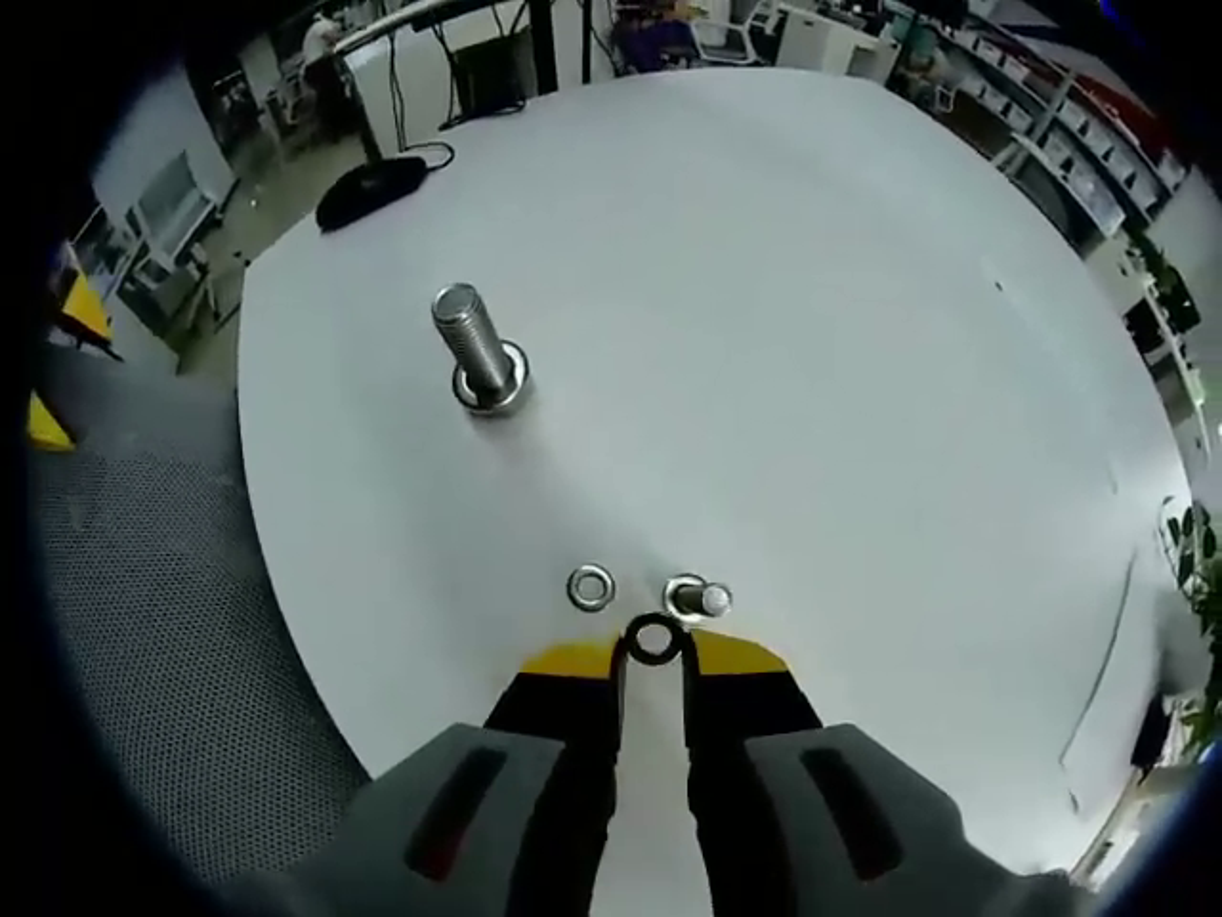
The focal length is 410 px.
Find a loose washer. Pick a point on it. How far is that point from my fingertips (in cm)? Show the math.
Where the fingertips would meet: at (669, 622), depth ≈ 12.8 cm
Loose washer: at (590, 585), depth ≈ 15.7 cm
Forward = object depth − fingertip depth = 15.7 − 12.8 = 2.9 cm
Right of the fingertips ≈ -2.9 cm
Down from the fingertips ≈ -0.4 cm
Total distance = √(forward² + right² + down²) = √(2.9² + (-2.9)² + (-0.4)²) = 4.1 cm
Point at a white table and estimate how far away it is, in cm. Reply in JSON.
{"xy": [860, 287], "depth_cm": 21.8}
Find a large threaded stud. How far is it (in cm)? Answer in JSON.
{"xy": [472, 341], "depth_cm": 13.6}
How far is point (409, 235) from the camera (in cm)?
22.7
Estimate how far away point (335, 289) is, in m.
0.213
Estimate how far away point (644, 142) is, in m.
0.268
